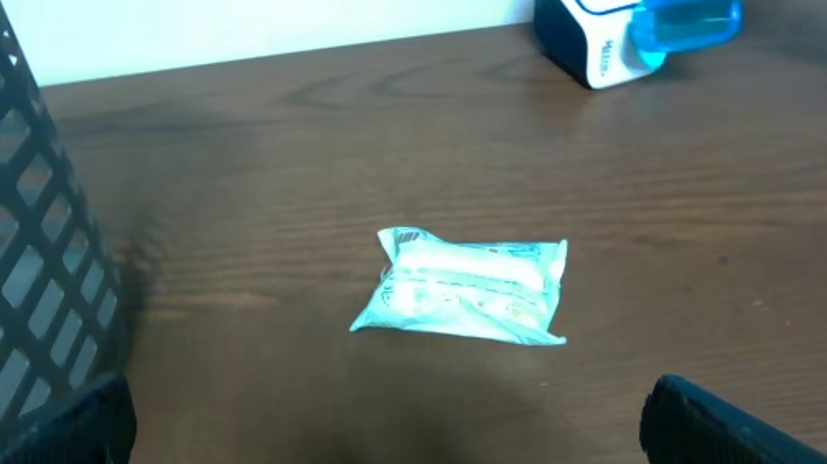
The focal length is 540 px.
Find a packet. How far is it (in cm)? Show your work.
Pixel: (470, 290)
Endpoints: (383, 279), (559, 293)
Span in pixels = sqrt((559 - 383)^2 + (293 - 279)^2) = 177 px
Actual span: about 10.8 cm
Depth = focal length * actual span / span in pixels = 540 * 10.8 / 177 = 32.9 cm
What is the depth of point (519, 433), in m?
0.276
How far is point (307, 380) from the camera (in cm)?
30.7
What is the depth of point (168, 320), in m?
0.345
